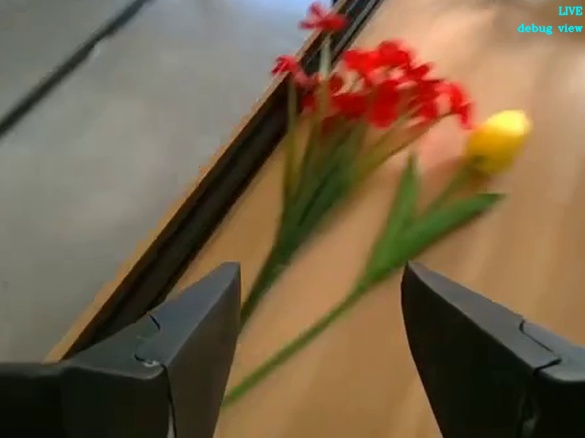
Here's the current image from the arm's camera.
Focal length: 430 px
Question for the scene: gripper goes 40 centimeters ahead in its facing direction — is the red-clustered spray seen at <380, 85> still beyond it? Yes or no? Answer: no
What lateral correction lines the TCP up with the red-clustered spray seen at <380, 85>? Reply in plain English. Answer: Best guess: 5.5 centimeters to the right.
